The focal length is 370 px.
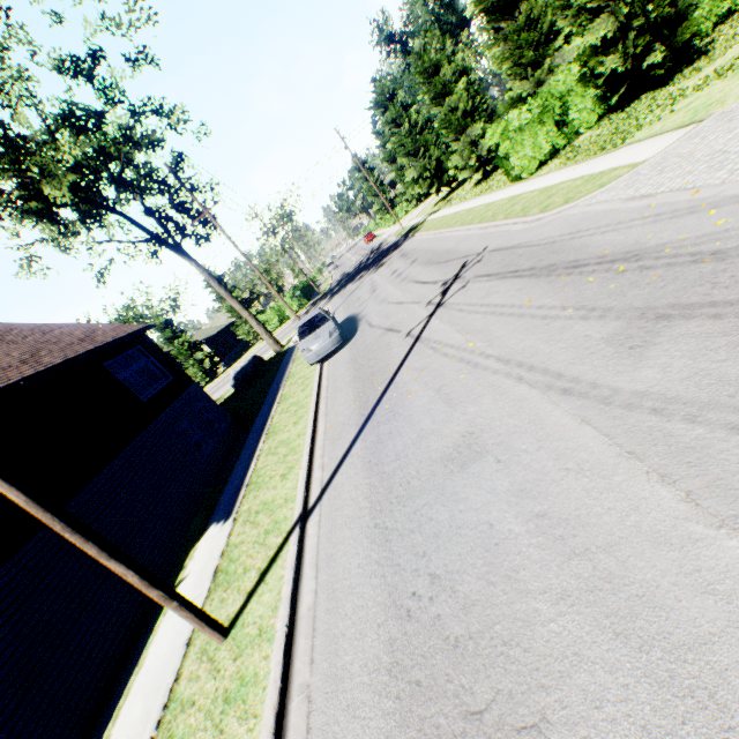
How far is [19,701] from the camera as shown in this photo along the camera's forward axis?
22.9 ft

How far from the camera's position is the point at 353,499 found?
6074 mm

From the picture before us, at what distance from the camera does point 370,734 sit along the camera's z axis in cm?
315

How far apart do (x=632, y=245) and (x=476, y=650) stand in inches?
271

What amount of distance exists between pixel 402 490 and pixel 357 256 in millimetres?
54040

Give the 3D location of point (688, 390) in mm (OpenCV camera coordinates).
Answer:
(3201, 214, 3705)

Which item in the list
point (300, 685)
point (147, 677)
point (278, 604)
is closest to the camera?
point (300, 685)

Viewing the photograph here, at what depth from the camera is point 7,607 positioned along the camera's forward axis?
766 cm

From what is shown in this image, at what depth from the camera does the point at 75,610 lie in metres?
8.61

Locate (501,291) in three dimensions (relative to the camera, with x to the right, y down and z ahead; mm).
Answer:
(3159, -1862, 8828)

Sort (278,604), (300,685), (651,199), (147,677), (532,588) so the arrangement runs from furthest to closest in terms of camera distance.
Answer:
(651,199)
(147,677)
(278,604)
(300,685)
(532,588)

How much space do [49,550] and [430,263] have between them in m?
16.1

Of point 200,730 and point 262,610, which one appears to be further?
point 262,610

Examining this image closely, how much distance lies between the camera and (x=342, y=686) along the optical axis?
12.0 feet

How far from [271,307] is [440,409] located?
41116mm

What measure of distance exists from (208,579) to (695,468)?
24.9 ft

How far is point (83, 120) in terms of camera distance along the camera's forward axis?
18656 mm

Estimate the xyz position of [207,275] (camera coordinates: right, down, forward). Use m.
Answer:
(-11.07, -6.42, 25.20)

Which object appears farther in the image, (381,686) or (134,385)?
(134,385)

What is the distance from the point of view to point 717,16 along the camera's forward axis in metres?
16.1

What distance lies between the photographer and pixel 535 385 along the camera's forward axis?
5.34 meters

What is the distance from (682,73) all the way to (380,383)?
17.3 meters
